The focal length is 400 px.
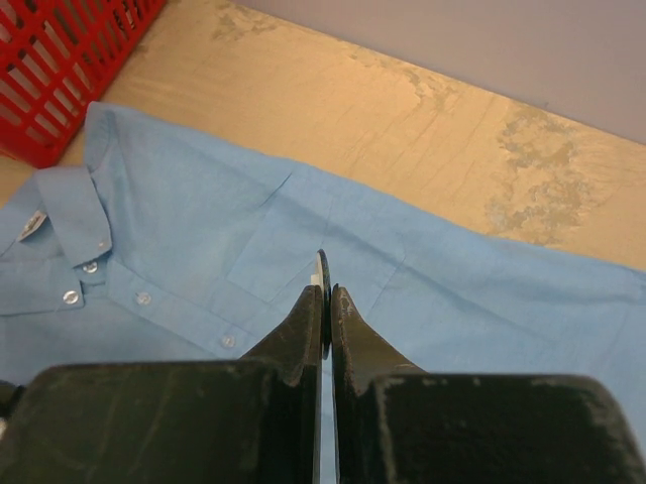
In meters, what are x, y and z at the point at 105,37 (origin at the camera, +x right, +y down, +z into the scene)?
(-0.224, -0.209, 0.389)

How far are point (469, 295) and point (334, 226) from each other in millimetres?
143

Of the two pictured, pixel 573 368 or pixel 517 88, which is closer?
pixel 573 368

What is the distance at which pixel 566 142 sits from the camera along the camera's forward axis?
433mm

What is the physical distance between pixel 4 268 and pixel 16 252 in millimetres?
17

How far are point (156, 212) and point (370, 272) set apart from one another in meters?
0.21

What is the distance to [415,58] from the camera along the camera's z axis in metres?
0.45

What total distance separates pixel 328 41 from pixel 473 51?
16.2 cm

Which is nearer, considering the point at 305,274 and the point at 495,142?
the point at 305,274

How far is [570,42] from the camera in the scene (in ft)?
1.17

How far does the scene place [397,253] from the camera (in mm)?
378

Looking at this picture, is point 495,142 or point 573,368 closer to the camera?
point 573,368

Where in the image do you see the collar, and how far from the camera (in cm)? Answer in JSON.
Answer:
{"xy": [66, 217], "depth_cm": 36.5}

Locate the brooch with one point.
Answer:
[322,264]

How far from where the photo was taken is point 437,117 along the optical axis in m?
0.43

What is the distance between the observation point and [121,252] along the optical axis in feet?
1.20

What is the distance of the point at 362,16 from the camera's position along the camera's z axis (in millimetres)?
420

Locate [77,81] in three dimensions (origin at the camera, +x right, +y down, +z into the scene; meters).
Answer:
(-0.245, -0.161, 0.378)

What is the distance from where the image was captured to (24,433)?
0.100ft
